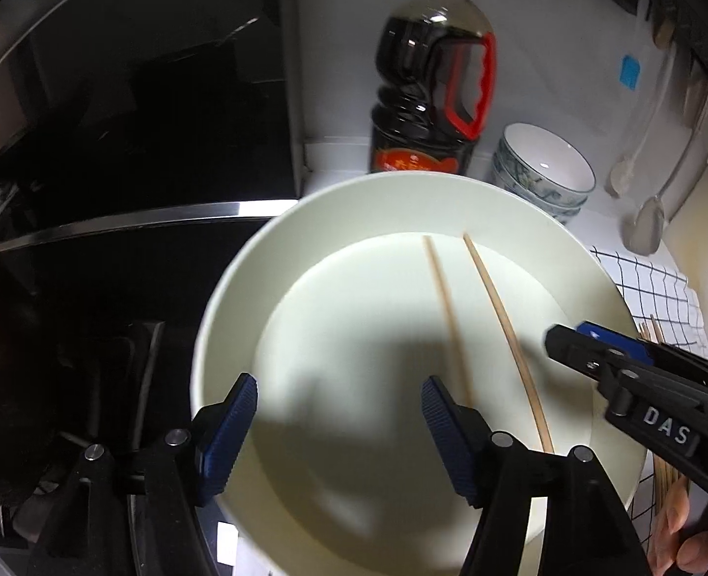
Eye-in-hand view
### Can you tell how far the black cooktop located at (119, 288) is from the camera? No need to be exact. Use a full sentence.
The camera is 0.23 meters from the black cooktop located at (119, 288).

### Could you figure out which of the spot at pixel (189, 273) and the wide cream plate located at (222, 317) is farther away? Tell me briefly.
It's the spot at pixel (189, 273).

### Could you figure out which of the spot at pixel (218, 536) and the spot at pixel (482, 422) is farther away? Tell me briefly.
That's the spot at pixel (218, 536).

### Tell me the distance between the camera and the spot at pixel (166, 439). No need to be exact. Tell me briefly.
The camera is 0.06 meters from the spot at pixel (166, 439).

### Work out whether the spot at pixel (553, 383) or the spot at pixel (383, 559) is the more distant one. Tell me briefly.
The spot at pixel (553, 383) lies farther out.

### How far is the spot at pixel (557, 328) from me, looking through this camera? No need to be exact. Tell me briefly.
Somewhere near 0.13 meters.

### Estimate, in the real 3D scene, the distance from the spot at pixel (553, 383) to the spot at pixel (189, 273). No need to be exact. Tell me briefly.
Straight line: 0.32 meters.

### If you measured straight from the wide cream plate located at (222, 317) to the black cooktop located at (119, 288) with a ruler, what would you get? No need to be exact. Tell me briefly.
Roughly 0.19 meters.

